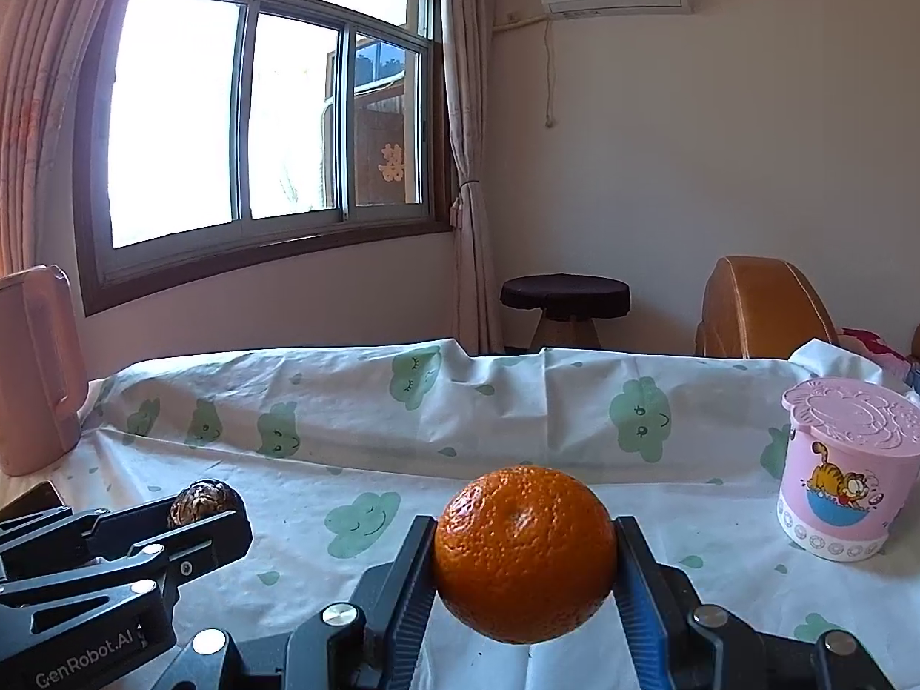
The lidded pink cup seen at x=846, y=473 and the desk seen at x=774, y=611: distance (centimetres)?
8.0
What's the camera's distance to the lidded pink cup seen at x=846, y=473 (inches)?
7.6
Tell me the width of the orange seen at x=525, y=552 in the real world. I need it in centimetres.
4.3
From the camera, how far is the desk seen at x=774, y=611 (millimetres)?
188
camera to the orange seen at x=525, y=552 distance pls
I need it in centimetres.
9.5
